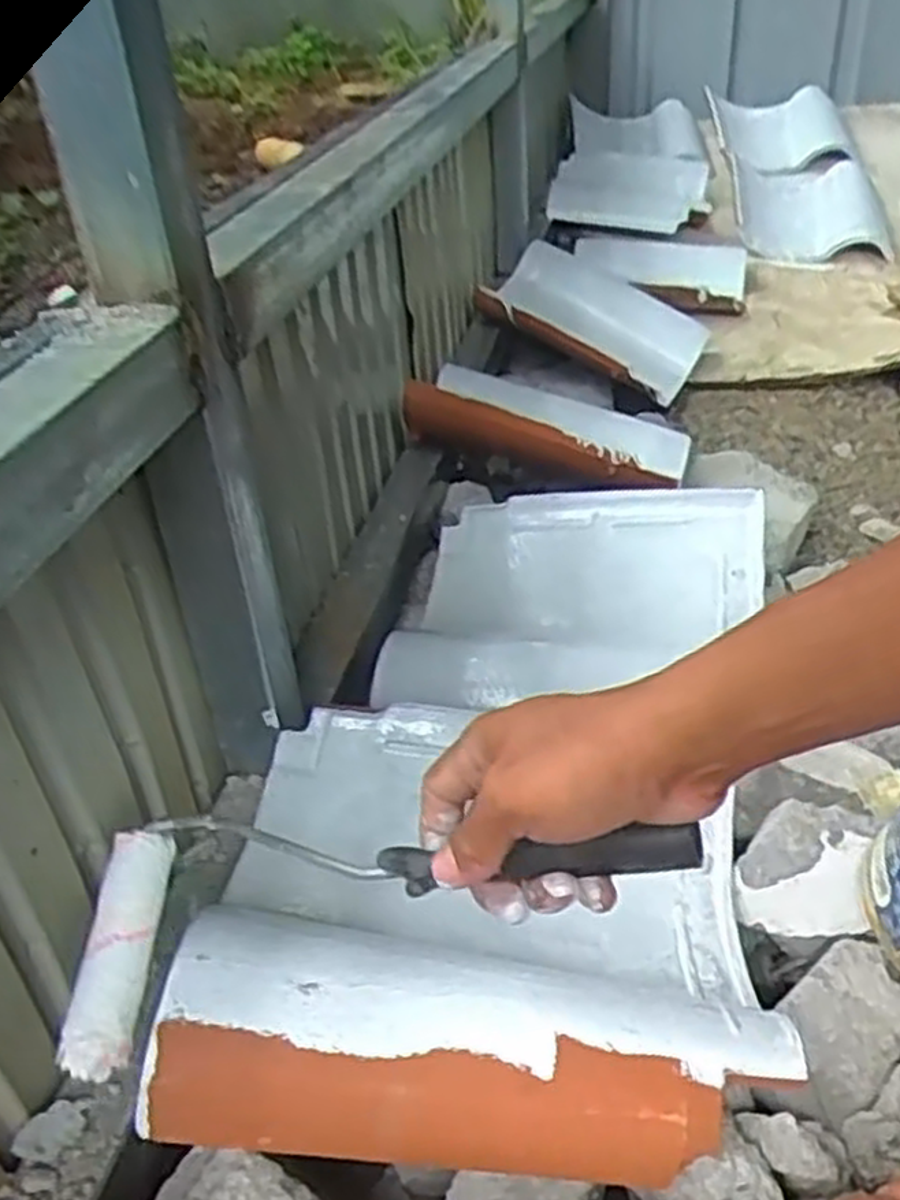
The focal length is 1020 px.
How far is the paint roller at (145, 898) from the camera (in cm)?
44.8
